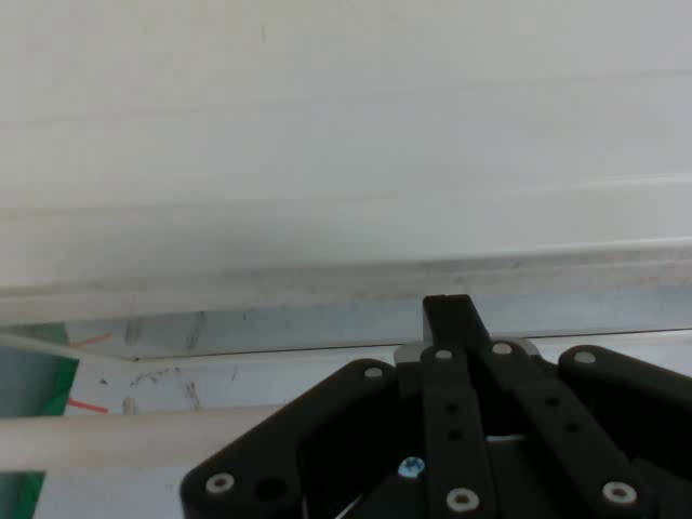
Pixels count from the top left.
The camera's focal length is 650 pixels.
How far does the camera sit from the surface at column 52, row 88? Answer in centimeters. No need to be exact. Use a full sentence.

The surface at column 52, row 88 is at a depth of 22 centimeters.

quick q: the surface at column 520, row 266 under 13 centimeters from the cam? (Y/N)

N.

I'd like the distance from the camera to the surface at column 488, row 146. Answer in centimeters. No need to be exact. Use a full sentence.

The camera is separated from the surface at column 488, row 146 by 21 centimeters.

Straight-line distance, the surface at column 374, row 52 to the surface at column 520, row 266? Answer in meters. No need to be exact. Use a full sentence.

As the crow flies, the surface at column 374, row 52 to the surface at column 520, row 266 is 0.09 meters.

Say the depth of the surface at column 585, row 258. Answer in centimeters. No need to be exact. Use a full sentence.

Seen from the camera, the surface at column 585, row 258 lies at a depth of 21 centimeters.

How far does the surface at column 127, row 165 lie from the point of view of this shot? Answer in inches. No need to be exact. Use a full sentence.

Relative to the camera, the surface at column 127, row 165 sits at a depth of 9 inches.

